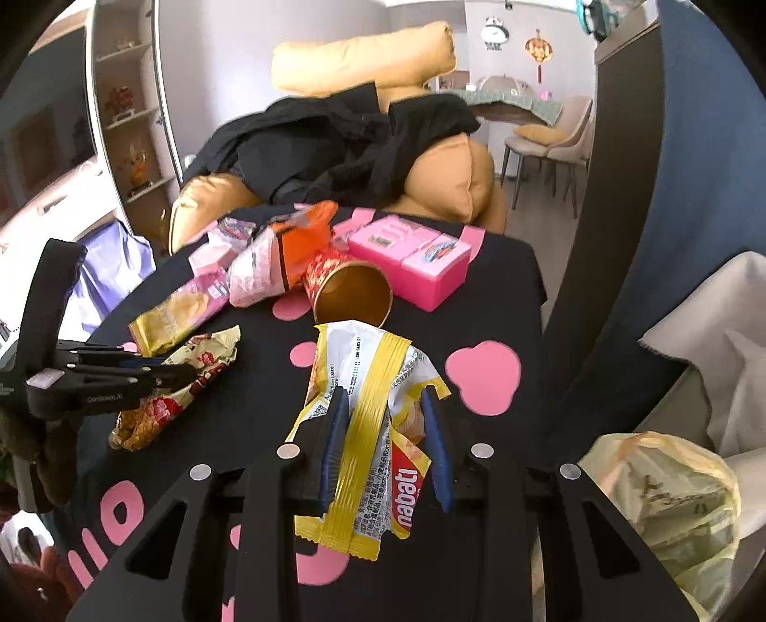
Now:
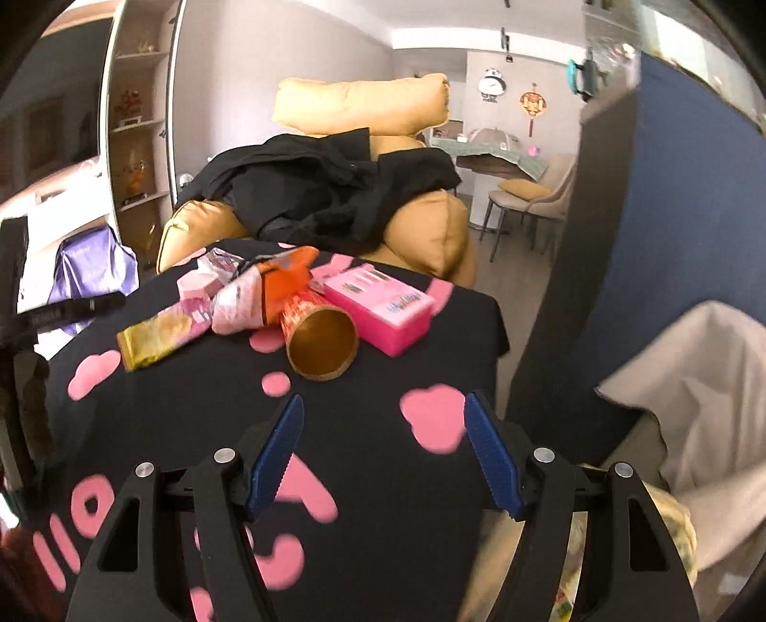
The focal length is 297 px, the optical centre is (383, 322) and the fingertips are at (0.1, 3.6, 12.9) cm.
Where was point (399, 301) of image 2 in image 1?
[432, 250]
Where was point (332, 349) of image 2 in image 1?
[364, 310]
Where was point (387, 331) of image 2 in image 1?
[423, 283]
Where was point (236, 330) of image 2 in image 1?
[256, 301]
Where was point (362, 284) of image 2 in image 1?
[390, 235]
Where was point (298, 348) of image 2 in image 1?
[326, 312]
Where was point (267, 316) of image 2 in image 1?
[289, 280]
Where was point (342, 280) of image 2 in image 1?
[367, 233]
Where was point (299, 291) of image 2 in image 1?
[321, 249]
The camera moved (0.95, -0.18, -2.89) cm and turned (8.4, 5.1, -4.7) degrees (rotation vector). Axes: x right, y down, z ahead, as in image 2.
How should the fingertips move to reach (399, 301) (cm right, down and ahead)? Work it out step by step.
Same point in image 1: (432, 250)
Lens distortion: too large to triangulate
Depth ≈ 31.6 cm
Right of the camera = (x - centre x) × depth / focal length = (399 - 383) × 31.6 / 297 = 1.7 cm
Down from the camera = (y - centre y) × depth / focal length = (301 - 322) × 31.6 / 297 = -2.2 cm
Offset = (right, down, depth) - fingertips = (1.7, -2.2, 31.6) - (0.1, 3.6, 12.9) = (1.6, -5.8, 18.7) cm
Is that point where the fingertips would close? no
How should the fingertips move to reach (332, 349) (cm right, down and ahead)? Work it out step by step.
Same point in image 1: (364, 310)
Lens distortion: small
With the camera's turn undone = (364, 310) rotated by (-8.4, -5.1, 4.7) degrees = (336, 351)
Parallax in x = 336 - 332 = 4 px, too small to triangulate
Depth ≈ 27.7 cm
Right of the camera = (x - centre x) × depth / focal length = (332 - 383) × 27.7 / 297 = -4.8 cm
Down from the camera = (y - centre y) × depth / focal length = (349 - 322) × 27.7 / 297 = 2.5 cm
Offset = (right, down, depth) - fingertips = (-4.8, 2.5, 27.7) - (0.1, 3.6, 12.9) = (-4.9, -1.1, 14.8) cm
Is that point where the fingertips would close? no
